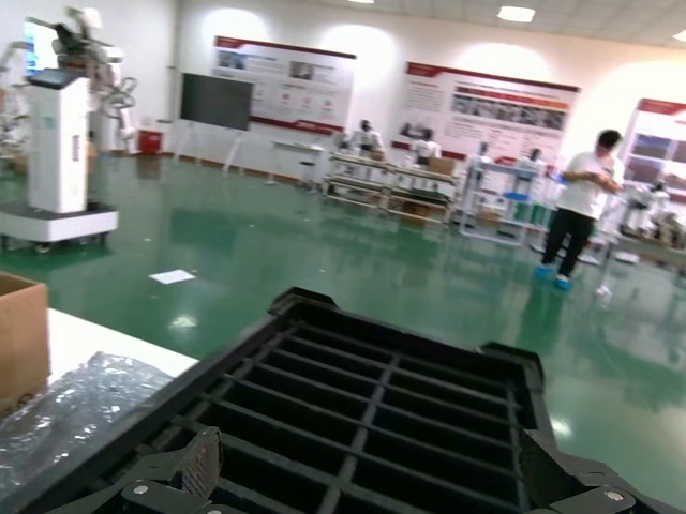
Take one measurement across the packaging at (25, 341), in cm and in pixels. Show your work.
True size ≈ 14.1 cm
Edge pixels: (25, 280), (25, 403)
Size in the image = 403 − 280 = 123 px
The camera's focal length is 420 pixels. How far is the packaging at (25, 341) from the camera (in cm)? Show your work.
Depth = focal length × true size ÷ size in the image = 420 × 14.1 ÷ 123 = 48.1 cm
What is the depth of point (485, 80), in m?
6.44
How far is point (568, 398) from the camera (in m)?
2.35
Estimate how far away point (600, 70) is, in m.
5.98
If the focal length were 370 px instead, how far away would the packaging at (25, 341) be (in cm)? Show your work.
Depth = focal length × true size ÷ size in the image = 370 × 14.1 ÷ 123 = 42.4 cm
